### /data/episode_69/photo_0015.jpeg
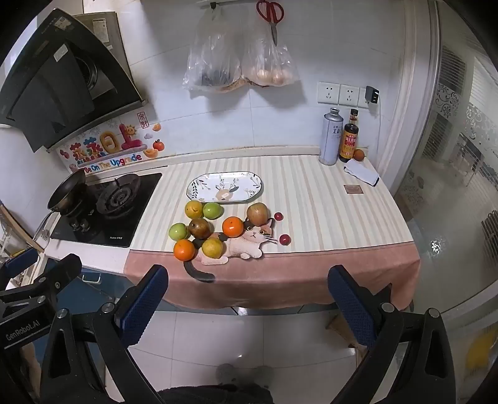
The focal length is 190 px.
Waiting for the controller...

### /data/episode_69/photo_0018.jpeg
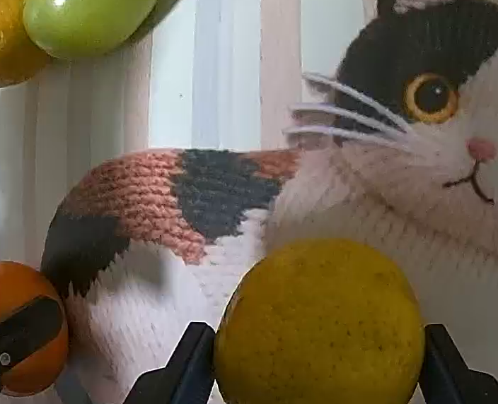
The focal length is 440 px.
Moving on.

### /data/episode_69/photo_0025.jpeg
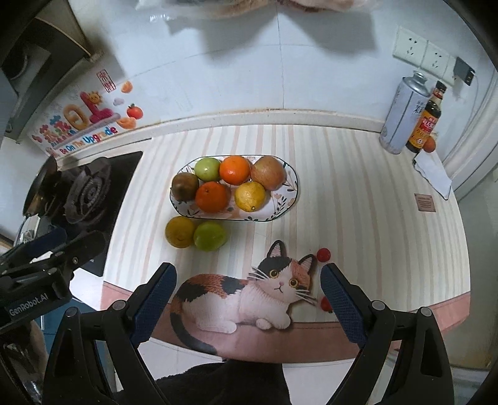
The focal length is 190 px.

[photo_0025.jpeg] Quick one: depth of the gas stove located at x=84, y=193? ~48.6 centimetres
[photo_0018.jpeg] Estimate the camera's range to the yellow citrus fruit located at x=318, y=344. ~9.2 centimetres
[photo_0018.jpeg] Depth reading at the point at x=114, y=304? ~18.6 centimetres
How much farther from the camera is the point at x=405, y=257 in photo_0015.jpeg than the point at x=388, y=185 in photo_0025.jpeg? 7.8 centimetres
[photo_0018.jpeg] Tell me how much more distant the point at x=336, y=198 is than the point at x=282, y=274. ~3.8 centimetres
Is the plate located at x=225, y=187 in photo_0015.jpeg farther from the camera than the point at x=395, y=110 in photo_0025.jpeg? yes
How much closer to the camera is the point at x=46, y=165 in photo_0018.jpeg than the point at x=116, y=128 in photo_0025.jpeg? 31.7 centimetres
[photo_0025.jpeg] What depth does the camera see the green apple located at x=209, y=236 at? ~33.5 centimetres
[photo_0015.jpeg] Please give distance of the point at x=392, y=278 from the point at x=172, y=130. ~106.2 centimetres
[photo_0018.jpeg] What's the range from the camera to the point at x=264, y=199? ~15.2 centimetres
